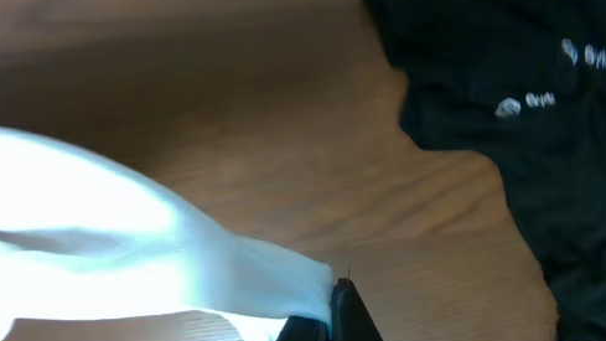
From the viewpoint of this photo, point (434, 158) is 13.5 in away.
distance from point (535, 11) to point (327, 9) is roughly 6.9 in
In this image, the depth of point (115, 63) is roughly 14.8 in.
From the lens, point (327, 9) is about 14.1 in away.
The estimated depth of point (86, 35) from the camera is 14.9 in.
In the real scene, point (434, 158) and point (345, 256) are separated by 4.5 in, point to point.
